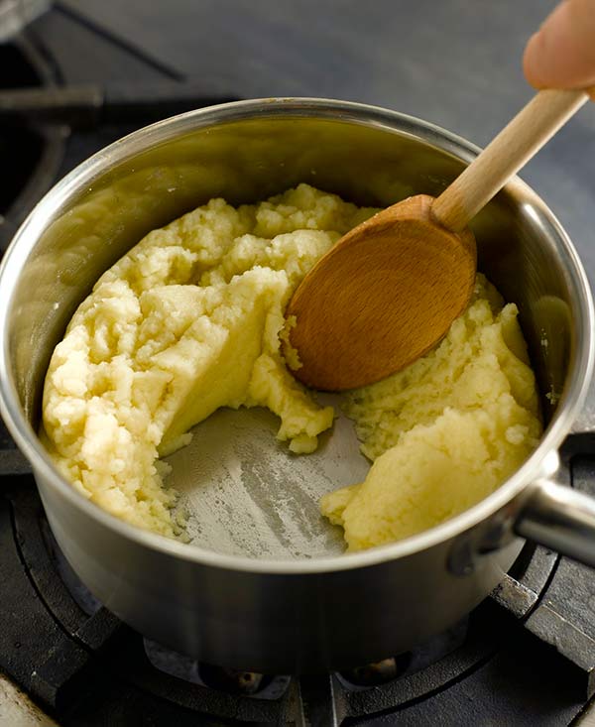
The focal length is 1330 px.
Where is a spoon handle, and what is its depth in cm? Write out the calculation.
Location: (505, 157)
Endpoints: (439, 222), (584, 91)
Apparent span = sqrt((584 - 439)^2 + (222 - 91)^2) = 195 px
Real span: about 6.0 cm
Distance from the camera = focal length * real span / apparent span = 1330 * 6.0 / 195 = 40.9 cm
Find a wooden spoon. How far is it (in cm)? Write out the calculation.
Location: (407, 266)
Endpoints: (302, 379), (570, 90)
Apparent span = sqrt((570 - 302)^2 + (379 - 90)^2) = 394 px
Real span: about 13.3 cm
Distance from the camera = focal length * real span / apparent span = 1330 * 13.3 / 394 = 44.9 cm
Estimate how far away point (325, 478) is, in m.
0.463
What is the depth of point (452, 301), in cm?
44.9
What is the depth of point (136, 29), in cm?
59.8
